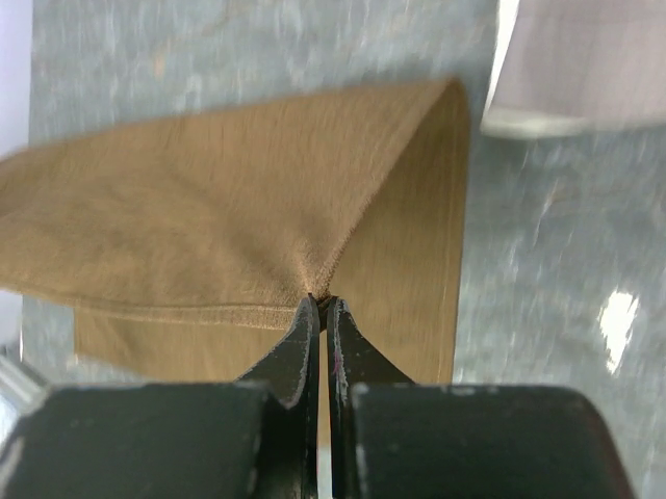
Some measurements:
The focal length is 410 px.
1. closer one? the point at (564, 129) / the point at (246, 177)
Answer in a sentence.
Of the point at (246, 177) and the point at (564, 129), the one nearer the lens is the point at (564, 129).
2. i need the depth for the point at (101, 64)
Use metres. Answer in a sentence.
Measured from the camera, the point at (101, 64) is 0.46 metres away.
3. Estimate the distance that separates the point at (564, 129) and the point at (101, 64). Use metres. Answer in a sentence.
The Euclidean distance from the point at (564, 129) to the point at (101, 64) measures 0.47 metres.
4. Is it the point at (658, 394) or the point at (451, 53) that's farther from the camera? Answer in a sentence.
Of the point at (658, 394) and the point at (451, 53), the one sitting further away is the point at (451, 53).
5. Estimate the camera's range to the point at (479, 261). Use metres. Answer in a sentence.
The distance between the lens and the point at (479, 261) is 0.27 metres.
6. Could you estimate how far the point at (613, 44) is from the camera? Use metres. Answer in a sentence.
The distance between the camera and the point at (613, 44) comes out to 0.20 metres.
7. Tell me the distance between the point at (451, 53) and the point at (613, 44). Use metres. Answer in a sentence.
The actual distance between the point at (451, 53) and the point at (613, 44) is close to 0.09 metres.
8. Calculate the distance from the point at (246, 177) to the point at (479, 261). Use metres. Answer in a sentence.
Taking depth into account, the point at (246, 177) and the point at (479, 261) are 0.18 metres apart.
